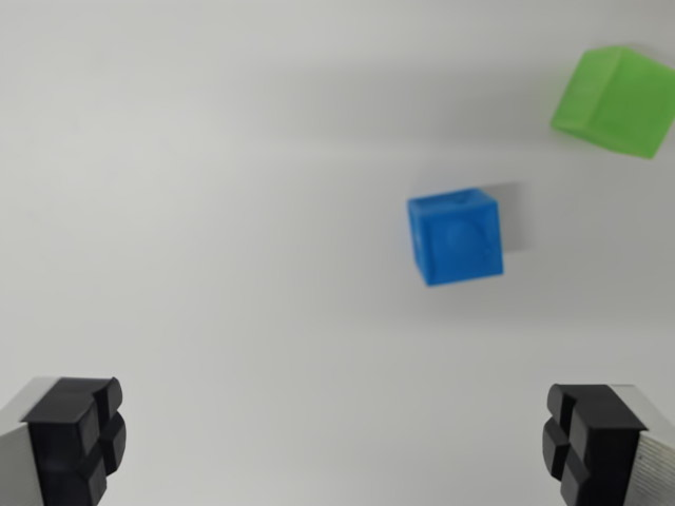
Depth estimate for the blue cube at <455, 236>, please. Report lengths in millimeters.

It's about 368mm away.

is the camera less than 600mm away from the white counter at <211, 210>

Yes.

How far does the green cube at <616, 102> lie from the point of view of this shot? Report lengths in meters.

Roughly 0.341m from the viewpoint.

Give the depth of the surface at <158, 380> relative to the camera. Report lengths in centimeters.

Depth: 44.3cm.

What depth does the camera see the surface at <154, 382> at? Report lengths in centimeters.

Looks like 44.4cm.

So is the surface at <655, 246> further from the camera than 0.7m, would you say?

No.

